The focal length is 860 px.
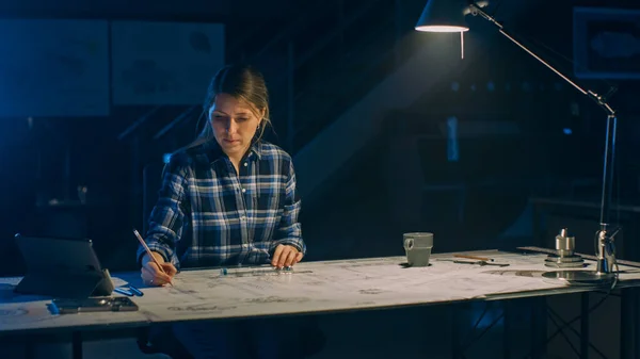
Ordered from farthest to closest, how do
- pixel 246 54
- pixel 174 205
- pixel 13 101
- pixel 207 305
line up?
pixel 246 54, pixel 13 101, pixel 174 205, pixel 207 305

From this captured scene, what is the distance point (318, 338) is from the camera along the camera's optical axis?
2.51m

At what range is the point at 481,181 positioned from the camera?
854 centimetres

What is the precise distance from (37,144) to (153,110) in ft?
2.91

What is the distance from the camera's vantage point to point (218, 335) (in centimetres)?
235

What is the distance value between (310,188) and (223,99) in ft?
14.4

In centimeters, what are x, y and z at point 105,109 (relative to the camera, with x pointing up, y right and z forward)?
(50, -154, 616)

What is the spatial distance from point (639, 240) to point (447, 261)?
1.91m

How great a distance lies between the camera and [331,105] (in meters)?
7.15

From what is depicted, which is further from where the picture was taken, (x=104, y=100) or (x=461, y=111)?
(x=461, y=111)

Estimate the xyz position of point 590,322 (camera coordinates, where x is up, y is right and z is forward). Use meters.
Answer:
(-0.65, 1.22, 3.89)

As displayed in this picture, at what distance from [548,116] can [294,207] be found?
6493 mm

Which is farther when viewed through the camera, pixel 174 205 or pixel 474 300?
pixel 174 205

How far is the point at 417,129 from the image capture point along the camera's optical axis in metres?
8.03

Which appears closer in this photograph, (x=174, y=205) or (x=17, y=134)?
(x=174, y=205)

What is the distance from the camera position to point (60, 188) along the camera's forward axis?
20.8ft

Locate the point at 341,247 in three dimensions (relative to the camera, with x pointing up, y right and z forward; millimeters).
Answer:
(-547, 175, 6898)

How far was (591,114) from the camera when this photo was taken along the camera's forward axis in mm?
9070

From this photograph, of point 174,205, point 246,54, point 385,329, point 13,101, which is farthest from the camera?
point 246,54

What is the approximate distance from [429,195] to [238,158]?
218 inches

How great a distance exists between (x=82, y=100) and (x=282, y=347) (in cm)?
417

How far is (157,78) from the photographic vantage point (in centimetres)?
625

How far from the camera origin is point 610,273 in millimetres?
2594
